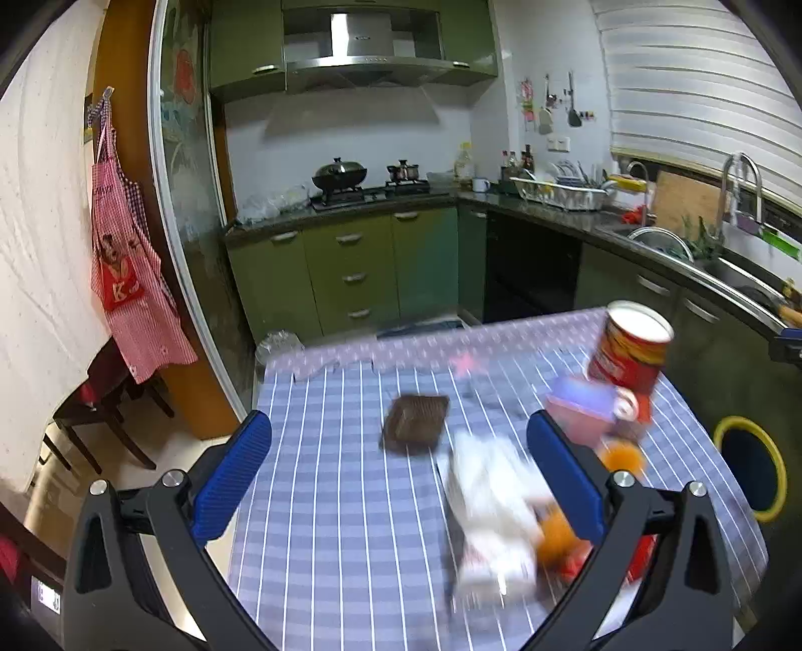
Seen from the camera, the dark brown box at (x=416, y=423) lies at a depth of 35 cm.
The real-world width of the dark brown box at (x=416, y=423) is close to 7 cm.
